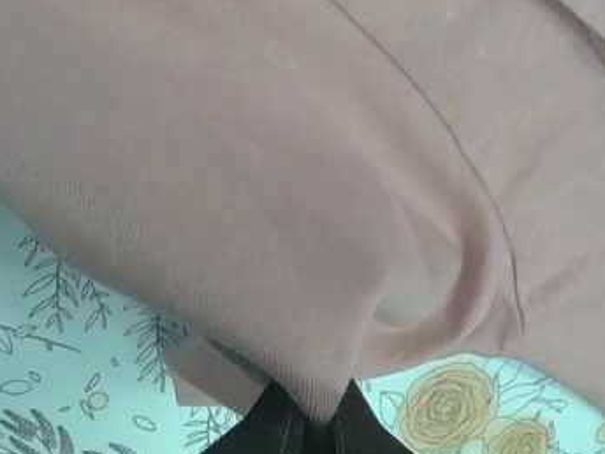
Could you check which is nearer to the camera, the spot at [563, 335] or the spot at [364, 120]?

spot at [364, 120]

The spot at [326, 74] is how far from the camera? I need it in cm.

19.4

Which has the larger depth value, the spot at [14, 11] or the spot at [287, 370]?

spot at [14, 11]

Measure the spot at [298, 335] to the spot at [326, 74], straight line. I need it in cm.

8.6

camera to the spot at [298, 335] distance pls
I need it in cm.

13.4

Camera-to-spot at [254, 23] range? I need it in cm.

18.4

